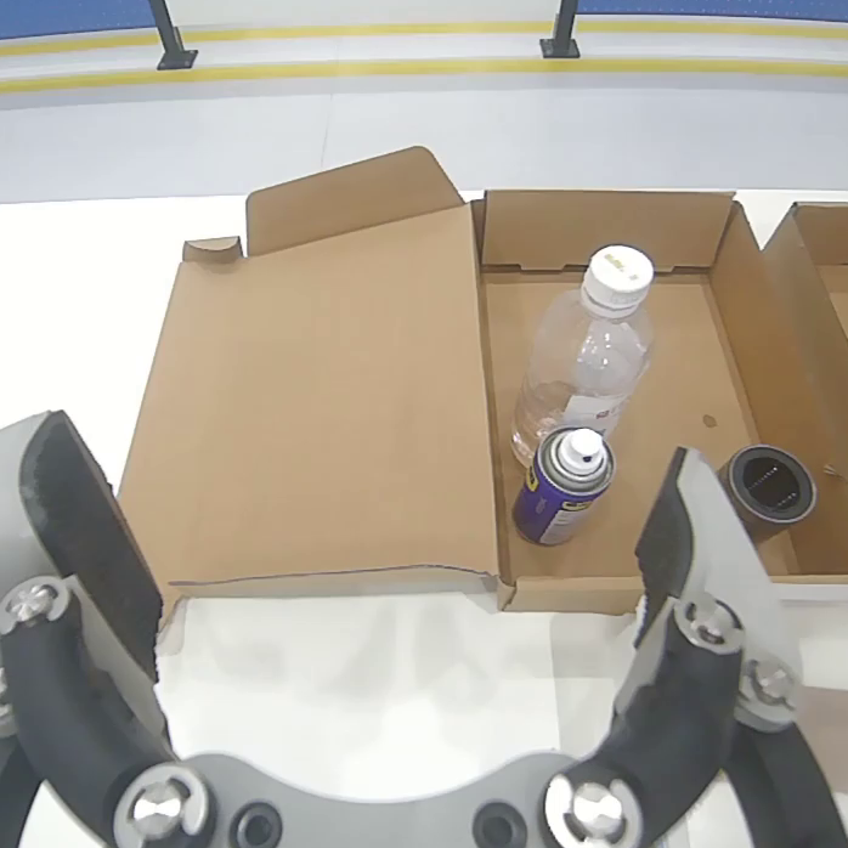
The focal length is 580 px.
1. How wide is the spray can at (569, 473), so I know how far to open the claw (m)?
0.039 m
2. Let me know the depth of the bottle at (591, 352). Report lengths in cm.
30.3 cm
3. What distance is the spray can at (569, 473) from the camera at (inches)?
12.3 in
